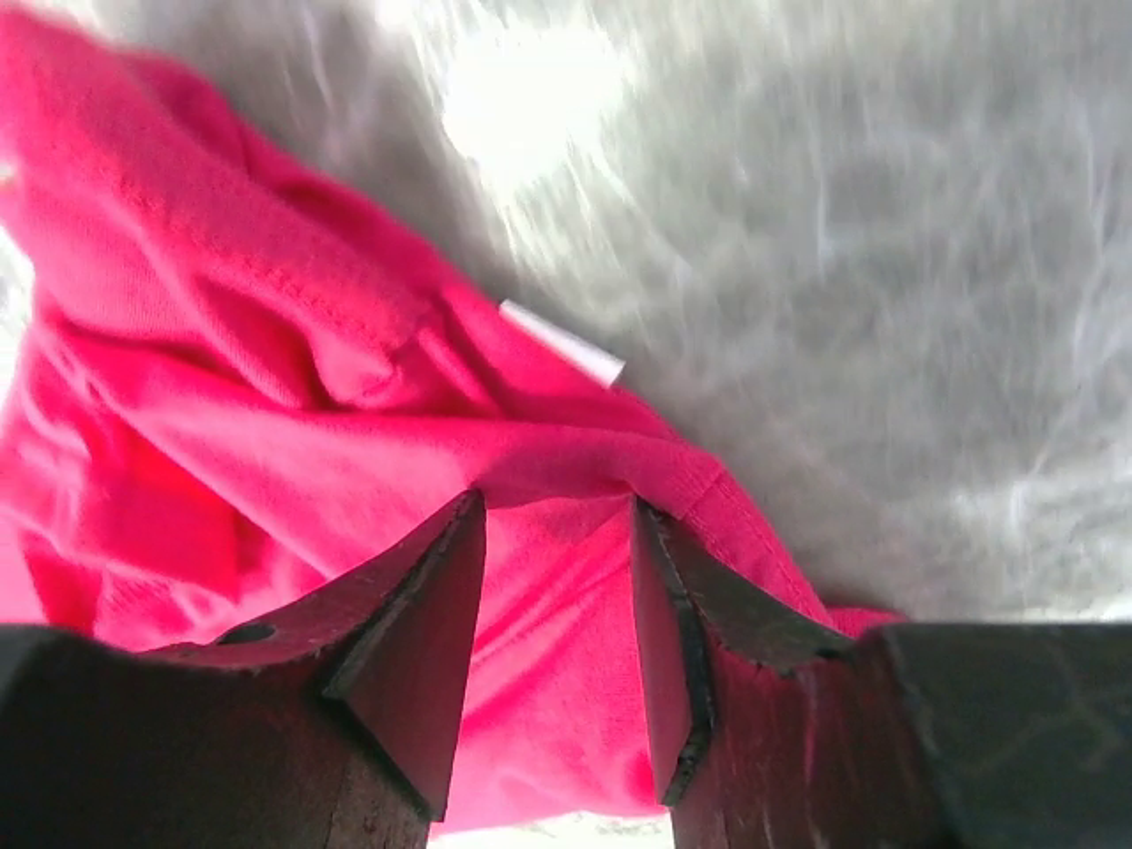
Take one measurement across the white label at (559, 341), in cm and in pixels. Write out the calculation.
Actual span ≈ 2.7 cm
Endpoints: (500, 306), (620, 378)
Span in the image = √((620 − 500)² + (378 − 306)²) = 140 px
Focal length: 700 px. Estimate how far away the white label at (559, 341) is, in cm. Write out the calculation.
Distance = focal length × actual span ÷ span in the image = 700 × 2.7 ÷ 140 = 13.5 cm
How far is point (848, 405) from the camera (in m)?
0.13
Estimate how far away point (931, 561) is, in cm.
14.0
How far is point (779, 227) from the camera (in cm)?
11.2
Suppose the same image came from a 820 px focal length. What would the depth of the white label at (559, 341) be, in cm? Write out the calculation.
Distance = focal length × actual span ÷ span in the image = 820 × 2.7 ÷ 140 = 15.8 cm
